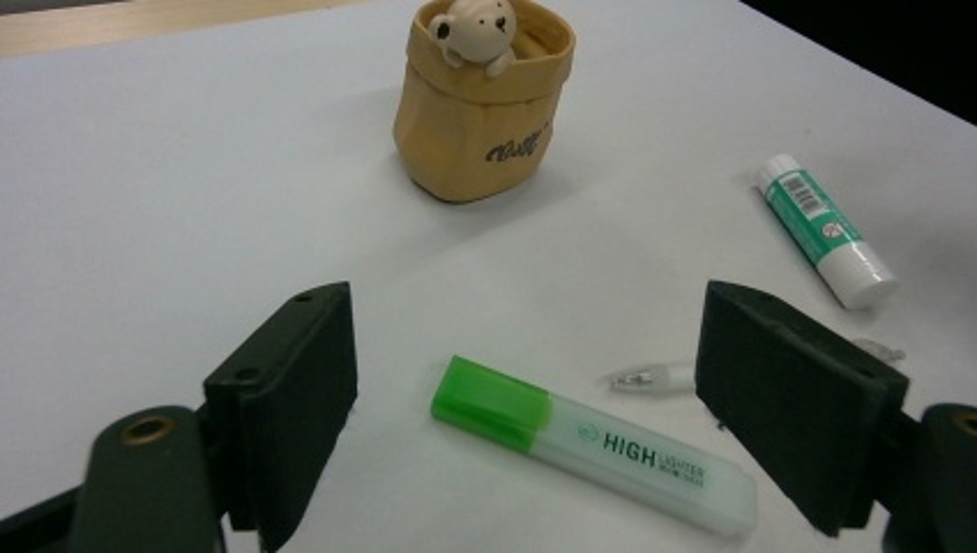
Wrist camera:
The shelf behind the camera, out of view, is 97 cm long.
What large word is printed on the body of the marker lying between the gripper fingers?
HIGH

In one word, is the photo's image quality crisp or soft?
Soft

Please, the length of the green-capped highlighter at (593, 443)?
4.8 in

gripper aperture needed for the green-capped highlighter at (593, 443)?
0.9 in

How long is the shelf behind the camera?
The shelf behind the camera is 97 cm long.

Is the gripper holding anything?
No, the gripper is open and isn't holding anything.

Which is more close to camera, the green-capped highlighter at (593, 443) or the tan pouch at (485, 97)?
the green-capped highlighter

